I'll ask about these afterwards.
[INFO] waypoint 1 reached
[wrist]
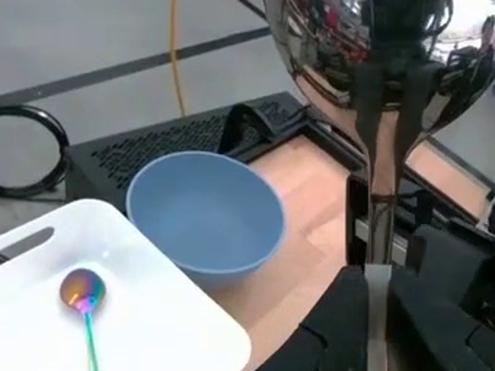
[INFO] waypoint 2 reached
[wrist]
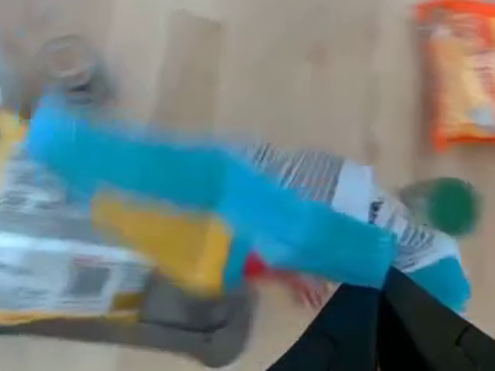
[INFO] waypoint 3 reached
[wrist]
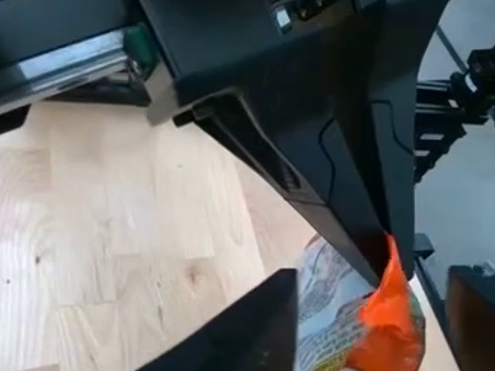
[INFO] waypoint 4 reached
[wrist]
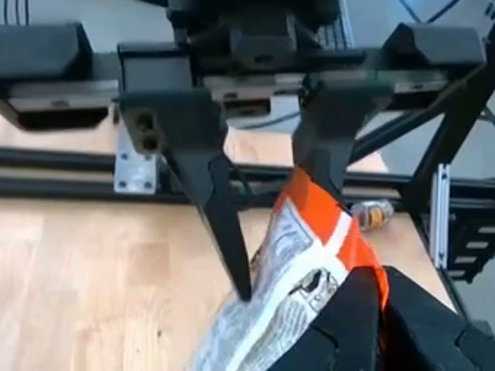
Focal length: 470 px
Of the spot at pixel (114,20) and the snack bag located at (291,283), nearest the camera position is the snack bag located at (291,283).
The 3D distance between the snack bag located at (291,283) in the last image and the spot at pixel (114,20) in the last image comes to 287.7 cm.
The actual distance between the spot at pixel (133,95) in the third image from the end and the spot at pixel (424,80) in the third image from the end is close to 26.4 cm.
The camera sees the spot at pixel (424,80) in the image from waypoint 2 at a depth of 43.6 cm.
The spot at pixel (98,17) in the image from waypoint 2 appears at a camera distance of 42.2 cm.
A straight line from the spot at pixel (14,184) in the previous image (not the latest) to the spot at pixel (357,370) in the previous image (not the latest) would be 43.8 cm long.
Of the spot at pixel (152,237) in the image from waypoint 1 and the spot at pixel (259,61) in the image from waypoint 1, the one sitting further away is the spot at pixel (259,61) in the image from waypoint 1.
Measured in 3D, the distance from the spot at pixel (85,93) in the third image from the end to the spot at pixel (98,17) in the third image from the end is 8.0 cm.
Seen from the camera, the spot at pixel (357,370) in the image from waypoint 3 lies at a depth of 10.3 cm.
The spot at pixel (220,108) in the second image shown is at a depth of 41.9 cm.
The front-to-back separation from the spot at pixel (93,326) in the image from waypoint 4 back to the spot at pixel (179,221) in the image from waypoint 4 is 12.5 cm.
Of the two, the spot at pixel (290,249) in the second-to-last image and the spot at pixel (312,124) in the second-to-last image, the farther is the spot at pixel (290,249) in the second-to-last image.
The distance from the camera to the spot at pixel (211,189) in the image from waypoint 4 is 17.3 cm.
